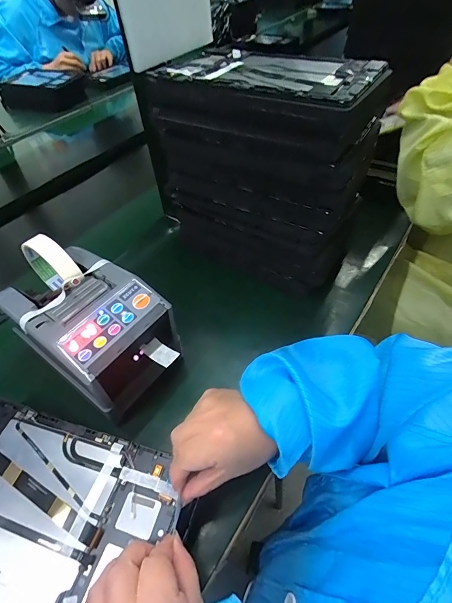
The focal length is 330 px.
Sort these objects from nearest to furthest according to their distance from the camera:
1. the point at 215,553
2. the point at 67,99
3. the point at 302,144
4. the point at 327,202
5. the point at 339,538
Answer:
the point at 339,538, the point at 215,553, the point at 302,144, the point at 327,202, the point at 67,99

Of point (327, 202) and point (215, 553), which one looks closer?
point (215, 553)

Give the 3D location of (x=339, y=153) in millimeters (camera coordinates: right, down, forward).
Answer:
(115, -150, 334)

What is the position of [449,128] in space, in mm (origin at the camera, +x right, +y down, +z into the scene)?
(271, -209, 400)

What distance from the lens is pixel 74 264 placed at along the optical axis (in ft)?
1.167

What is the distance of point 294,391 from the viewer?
11.22 inches

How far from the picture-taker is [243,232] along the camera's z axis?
0.467 m

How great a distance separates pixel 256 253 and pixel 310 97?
210 mm

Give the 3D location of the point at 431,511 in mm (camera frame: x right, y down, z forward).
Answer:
(131, 134, 210)

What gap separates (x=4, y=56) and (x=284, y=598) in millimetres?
1735

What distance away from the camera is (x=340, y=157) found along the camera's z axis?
1.112ft

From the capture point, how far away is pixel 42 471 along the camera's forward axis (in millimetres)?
303

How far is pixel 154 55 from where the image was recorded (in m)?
0.402

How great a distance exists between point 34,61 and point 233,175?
135.6 cm

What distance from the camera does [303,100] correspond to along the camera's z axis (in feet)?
1.032

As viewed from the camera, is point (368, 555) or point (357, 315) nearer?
point (368, 555)

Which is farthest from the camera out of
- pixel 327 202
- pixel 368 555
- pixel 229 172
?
pixel 229 172

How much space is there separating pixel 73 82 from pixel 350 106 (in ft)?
3.957

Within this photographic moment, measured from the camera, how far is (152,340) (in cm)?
34.3

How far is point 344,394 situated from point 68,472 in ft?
0.850

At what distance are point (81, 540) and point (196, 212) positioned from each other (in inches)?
15.82

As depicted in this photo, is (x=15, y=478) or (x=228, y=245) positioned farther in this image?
(x=228, y=245)

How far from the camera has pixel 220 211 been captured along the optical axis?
0.464 meters
